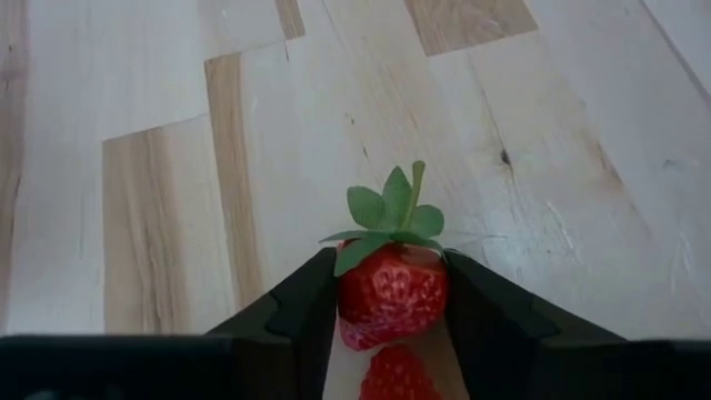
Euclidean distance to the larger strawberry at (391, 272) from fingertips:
1.9 cm
